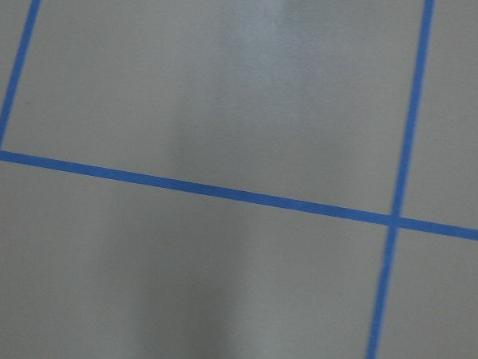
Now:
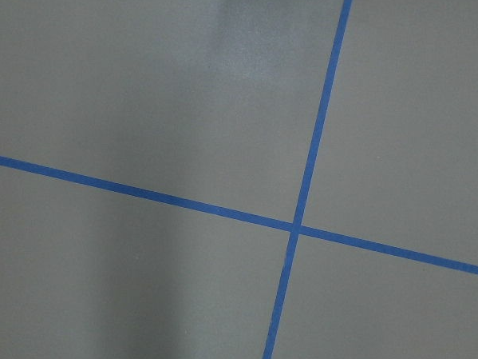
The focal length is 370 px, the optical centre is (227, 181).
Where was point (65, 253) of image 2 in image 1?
[168, 277]
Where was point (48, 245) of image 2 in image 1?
[147, 269]
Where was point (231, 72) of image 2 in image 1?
[344, 46]
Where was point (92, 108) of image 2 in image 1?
[185, 105]
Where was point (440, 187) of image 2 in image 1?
out of view
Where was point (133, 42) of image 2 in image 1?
[226, 25]
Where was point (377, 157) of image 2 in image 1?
out of view
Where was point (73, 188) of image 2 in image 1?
[171, 199]
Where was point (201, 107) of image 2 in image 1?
[313, 91]
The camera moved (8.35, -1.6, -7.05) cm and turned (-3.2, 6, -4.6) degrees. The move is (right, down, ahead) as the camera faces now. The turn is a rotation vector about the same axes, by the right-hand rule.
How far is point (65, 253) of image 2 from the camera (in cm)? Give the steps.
Same point in image 1: (168, 277)
Lens distortion: small
Corrected for the turn = (168, 277) rotated by (3.2, -6, 4.6) degrees = (122, 251)
Shift in x = 122 − 65 = 57 px
Pixels from centre = 122 − 227 = -105 px
Depth = (focal length × move right − pixels from centre × move ahead) / shift = (370 × 8.35 − (-105) × (-7.05)) / 57 = (3089.5 − 740.25) / 57 = 2349.25 / 57 = 41.2 cm
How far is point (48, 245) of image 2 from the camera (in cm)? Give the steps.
Same point in image 1: (147, 269)
Lens distortion: small
Corrected for the turn = (147, 269) rotated by (3.2, -6, 4.6) degrees = (100, 241)
Shift in x = 100 − 48 = 52 px
Pixels from centre = 100 − 227 = -127 px
Depth = (focal length × move right − pixels from centre × move ahead) / shift = (370 × 8.35 − (-127) × (-7.05)) / 52 = (3089.5 − 895.35) / 52 = 2194.15 / 52 = 42.2 cm
